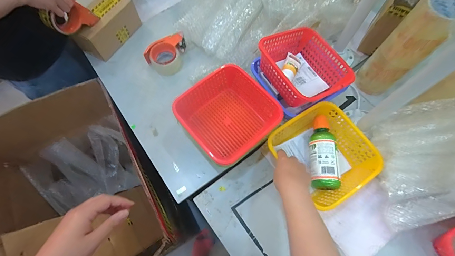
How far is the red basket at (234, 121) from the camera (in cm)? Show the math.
Edges: (194, 141), (259, 85)
True size ≈ 23.9 cm
Apparent size = sqrt((259 - 194)^2 + (141 - 85)^2) = 86 px
Focal length ≈ 230 px
Depth = focal length * true size / apparent size = 230 * 23.9 / 86 = 63.9 cm
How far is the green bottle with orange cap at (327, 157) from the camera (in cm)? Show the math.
Edges: (321, 114), (326, 190)
True size ≈ 19.9 cm
Apparent size = sqrt((326 - 321)^2 + (190 - 114)^2) = 76 px
Depth = focal length * true size / apparent size = 230 * 19.9 / 76 = 60.2 cm
